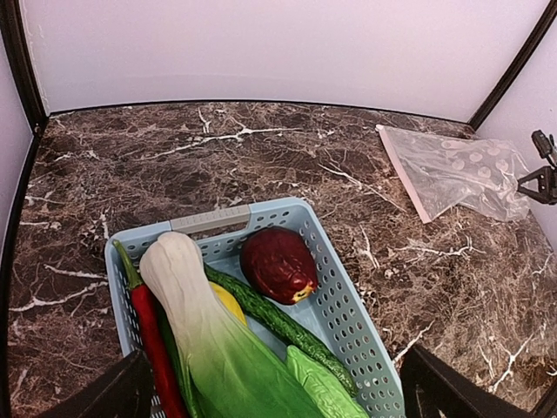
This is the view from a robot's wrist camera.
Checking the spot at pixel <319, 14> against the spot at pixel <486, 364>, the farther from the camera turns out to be the spot at pixel <319, 14>.
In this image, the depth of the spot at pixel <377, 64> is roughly 22 inches.
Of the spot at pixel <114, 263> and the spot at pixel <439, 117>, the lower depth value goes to the spot at pixel <114, 263>.
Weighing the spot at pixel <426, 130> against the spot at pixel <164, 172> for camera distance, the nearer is the spot at pixel <164, 172>.
